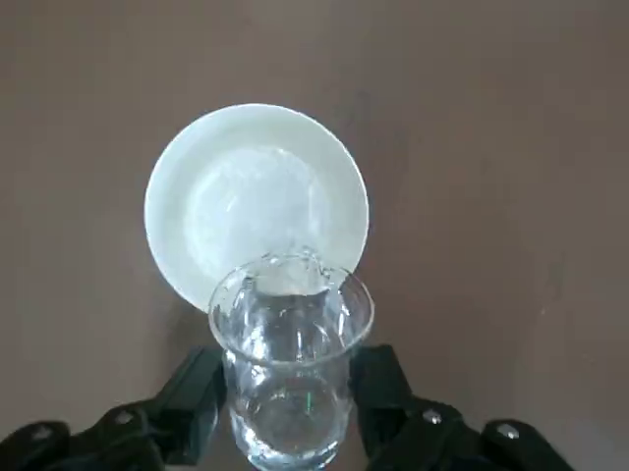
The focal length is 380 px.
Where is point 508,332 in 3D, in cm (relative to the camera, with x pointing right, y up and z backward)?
(14.0, -6.8, -27.6)

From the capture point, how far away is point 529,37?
0.29 meters

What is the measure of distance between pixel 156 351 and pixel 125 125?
0.468 feet

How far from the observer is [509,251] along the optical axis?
11.01 inches

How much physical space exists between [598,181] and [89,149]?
367 millimetres

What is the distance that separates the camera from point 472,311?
10.69 inches

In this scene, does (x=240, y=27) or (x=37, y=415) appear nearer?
(x=37, y=415)

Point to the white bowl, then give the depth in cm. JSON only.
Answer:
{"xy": [255, 200], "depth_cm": 24.3}

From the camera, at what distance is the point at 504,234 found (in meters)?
0.28

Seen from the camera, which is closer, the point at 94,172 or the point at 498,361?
the point at 94,172

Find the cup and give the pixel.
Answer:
(289, 363)

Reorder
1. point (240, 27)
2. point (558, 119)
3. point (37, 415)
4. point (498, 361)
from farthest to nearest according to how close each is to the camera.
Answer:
point (558, 119) > point (498, 361) > point (240, 27) > point (37, 415)

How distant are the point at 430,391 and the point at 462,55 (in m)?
0.25

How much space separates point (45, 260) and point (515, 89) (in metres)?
0.34

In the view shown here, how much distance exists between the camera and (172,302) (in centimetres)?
23.6

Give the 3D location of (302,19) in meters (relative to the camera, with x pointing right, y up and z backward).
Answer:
(-0.011, 0.153, -0.261)

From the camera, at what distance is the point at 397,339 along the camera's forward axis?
0.26 meters

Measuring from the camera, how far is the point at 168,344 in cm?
23.4

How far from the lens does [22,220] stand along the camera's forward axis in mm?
223
